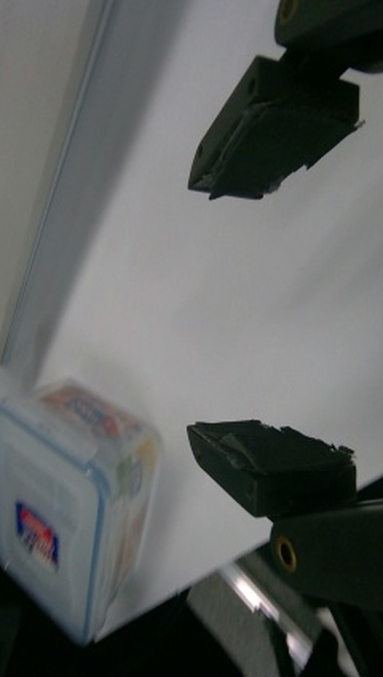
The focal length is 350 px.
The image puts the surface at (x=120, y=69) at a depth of 201 mm.
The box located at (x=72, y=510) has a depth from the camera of 230 mm.
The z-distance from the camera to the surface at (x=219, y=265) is 204 mm.
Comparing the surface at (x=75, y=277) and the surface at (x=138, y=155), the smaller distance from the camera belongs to the surface at (x=138, y=155).
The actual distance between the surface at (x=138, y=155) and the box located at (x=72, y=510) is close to 231 mm.
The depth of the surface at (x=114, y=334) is 263 mm.
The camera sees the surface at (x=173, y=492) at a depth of 276 mm.
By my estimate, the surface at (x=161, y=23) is 182 mm from the camera.
